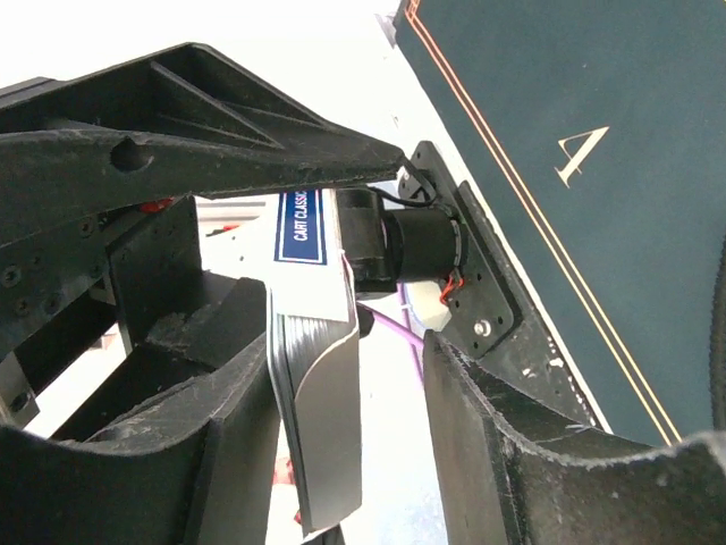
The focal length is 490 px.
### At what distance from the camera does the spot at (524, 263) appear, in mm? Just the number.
362

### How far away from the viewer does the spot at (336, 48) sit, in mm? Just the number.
583

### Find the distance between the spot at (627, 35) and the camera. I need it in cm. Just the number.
27.1

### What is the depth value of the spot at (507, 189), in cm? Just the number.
37.3

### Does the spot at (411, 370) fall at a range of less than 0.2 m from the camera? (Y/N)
N

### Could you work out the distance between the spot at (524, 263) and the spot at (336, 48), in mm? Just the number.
372

